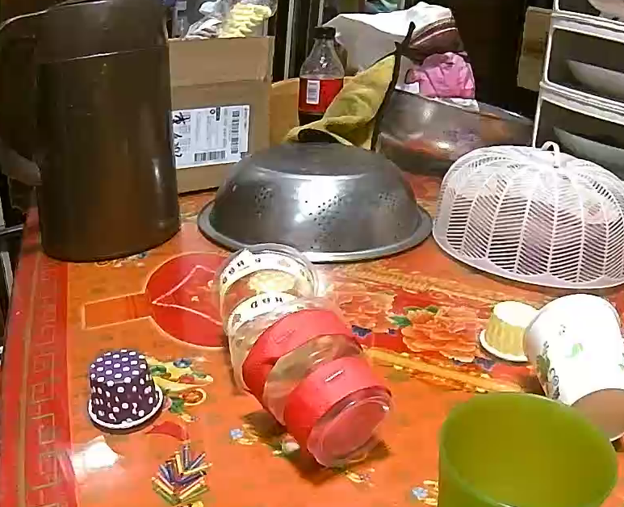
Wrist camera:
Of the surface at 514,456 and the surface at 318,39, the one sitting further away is the surface at 318,39.
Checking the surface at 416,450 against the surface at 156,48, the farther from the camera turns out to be the surface at 156,48.
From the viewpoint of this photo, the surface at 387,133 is 82.8 cm away.
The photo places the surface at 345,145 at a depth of 71.2 cm.
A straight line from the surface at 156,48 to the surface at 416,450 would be 45.3 cm long.
